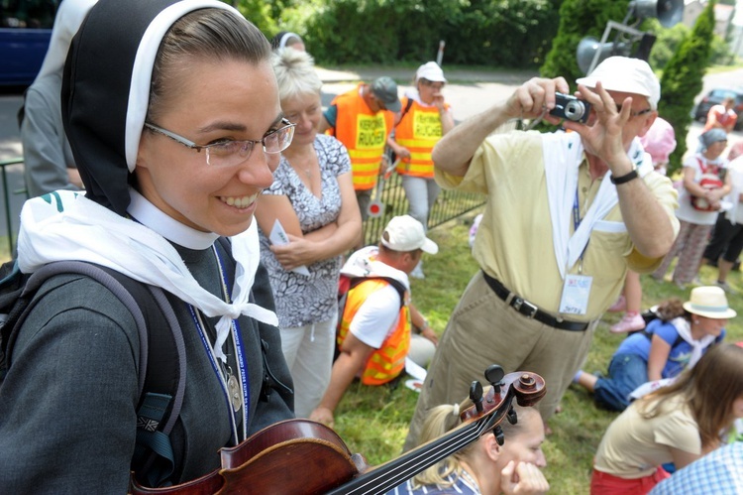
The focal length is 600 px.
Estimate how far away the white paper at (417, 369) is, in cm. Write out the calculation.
Opposite edges: (404, 362), (425, 378)
Actual size ≈ 18.3 cm
Size in pixels = √((425 - 404)² + (378 - 362)²) = 26 px
Distance = focal length · actual size / size in pixels = 600 · 18.3 / 26 = 422.3 cm
